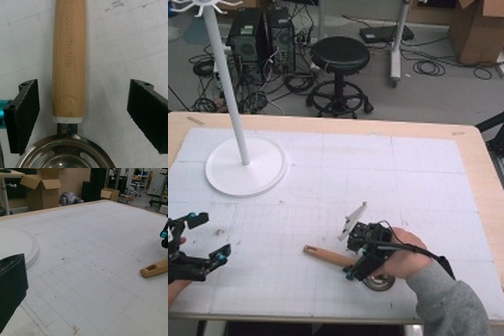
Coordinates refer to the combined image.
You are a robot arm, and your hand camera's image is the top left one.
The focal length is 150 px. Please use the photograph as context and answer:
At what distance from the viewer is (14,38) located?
4.55 inches

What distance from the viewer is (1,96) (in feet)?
0.37

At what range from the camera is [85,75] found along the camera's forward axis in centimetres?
10.6

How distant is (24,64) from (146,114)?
90 millimetres

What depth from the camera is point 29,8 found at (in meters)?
0.12

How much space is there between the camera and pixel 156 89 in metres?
0.12

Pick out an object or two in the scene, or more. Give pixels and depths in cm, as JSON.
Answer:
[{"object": "handle", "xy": [69, 59], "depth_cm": 9.8}]

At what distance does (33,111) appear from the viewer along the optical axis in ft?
0.27

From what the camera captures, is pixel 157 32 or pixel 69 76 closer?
pixel 69 76

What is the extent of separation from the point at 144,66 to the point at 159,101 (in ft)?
0.18

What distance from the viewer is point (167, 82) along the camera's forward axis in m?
0.12

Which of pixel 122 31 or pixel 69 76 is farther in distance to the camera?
pixel 122 31

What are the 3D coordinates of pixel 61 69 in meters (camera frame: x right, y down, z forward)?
(-0.015, -0.009, 0.097)

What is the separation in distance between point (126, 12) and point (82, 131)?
3.84 inches

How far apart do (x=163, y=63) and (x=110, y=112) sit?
0.178 feet

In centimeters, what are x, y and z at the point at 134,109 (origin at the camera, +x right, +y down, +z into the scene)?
(2.8, 1.5, 9.0)

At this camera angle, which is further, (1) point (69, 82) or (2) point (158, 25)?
(2) point (158, 25)

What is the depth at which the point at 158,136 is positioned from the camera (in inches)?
2.87
